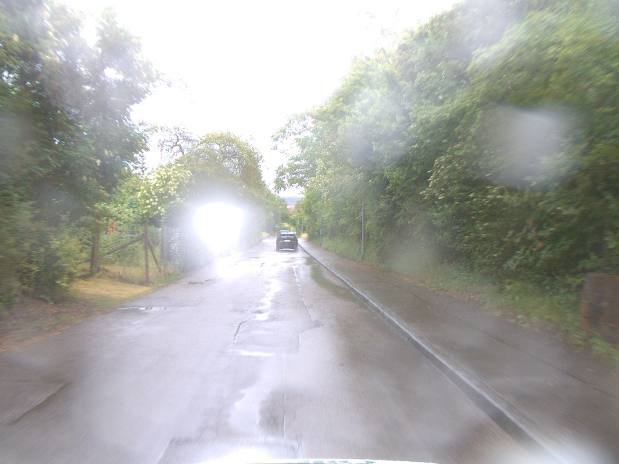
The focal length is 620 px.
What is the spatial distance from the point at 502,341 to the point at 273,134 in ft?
90.9

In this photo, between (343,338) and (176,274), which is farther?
(176,274)

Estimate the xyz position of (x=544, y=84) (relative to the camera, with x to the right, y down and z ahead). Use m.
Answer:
(2.64, -1.58, 7.08)

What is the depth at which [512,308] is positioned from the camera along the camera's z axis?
9281 millimetres

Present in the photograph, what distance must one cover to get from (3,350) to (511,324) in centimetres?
663

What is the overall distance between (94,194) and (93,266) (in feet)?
16.7

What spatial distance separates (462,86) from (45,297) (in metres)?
8.02

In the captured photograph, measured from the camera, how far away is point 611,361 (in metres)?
6.40

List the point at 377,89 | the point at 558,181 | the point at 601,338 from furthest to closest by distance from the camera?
the point at 377,89 → the point at 558,181 → the point at 601,338

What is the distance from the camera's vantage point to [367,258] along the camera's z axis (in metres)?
26.2

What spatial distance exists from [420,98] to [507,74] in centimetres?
594

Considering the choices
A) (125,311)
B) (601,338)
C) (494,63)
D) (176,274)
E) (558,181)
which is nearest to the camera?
(494,63)

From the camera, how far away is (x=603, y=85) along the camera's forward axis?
235 inches

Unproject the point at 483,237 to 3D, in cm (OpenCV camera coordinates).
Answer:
(332, 9, 1203)

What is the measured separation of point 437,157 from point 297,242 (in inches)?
1440

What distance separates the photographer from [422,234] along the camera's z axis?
16.0 metres

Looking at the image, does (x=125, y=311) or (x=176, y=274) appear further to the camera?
(x=176, y=274)

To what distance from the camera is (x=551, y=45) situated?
5953 mm

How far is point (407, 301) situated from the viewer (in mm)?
11932

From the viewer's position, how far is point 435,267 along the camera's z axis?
1456 cm

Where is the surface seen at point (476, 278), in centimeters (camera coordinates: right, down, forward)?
(333, 89, 1258)

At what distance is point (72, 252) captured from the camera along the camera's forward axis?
10269mm
